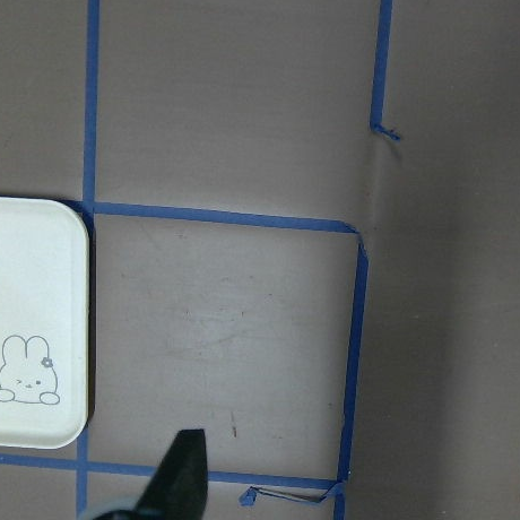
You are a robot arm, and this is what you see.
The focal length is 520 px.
Please work out how wide the small rabbit drawing is.
About 1.9 inches.
